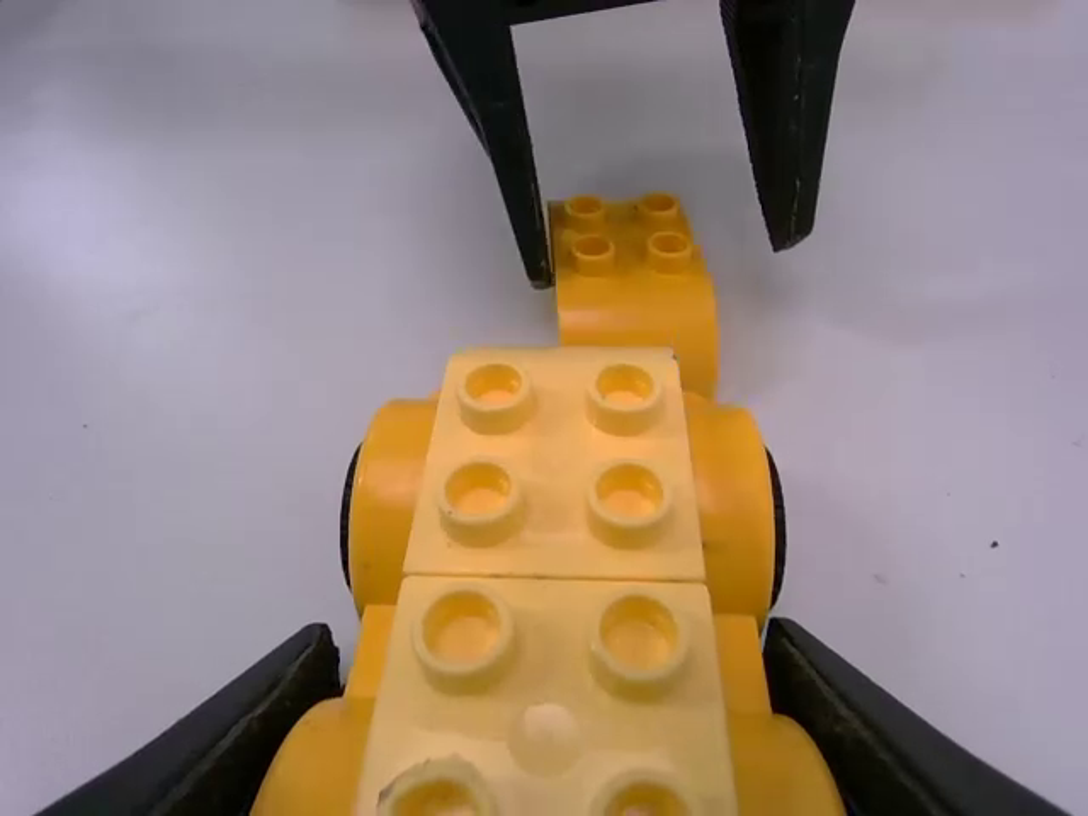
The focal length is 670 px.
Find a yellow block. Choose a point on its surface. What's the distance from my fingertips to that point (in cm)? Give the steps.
Where the fingertips would meet: at (550, 660), depth ≈ 9.5 cm
Yellow block: at (633, 281), depth ≈ 13.7 cm
Forward = object depth - fingertip depth = 13.7 - 9.5 = 4.2 cm
Right of the fingertips ≈ 1.7 cm
Down from the fingertips ≈ -6.2 cm
Distance = sqrt(forward^2 + right^2 + down^2) = sqrt(4.2^2 + 1.7^2 + (-6.2)^2) = 7.7 cm
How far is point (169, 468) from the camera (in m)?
0.13
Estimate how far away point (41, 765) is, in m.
0.09
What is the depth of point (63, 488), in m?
0.12
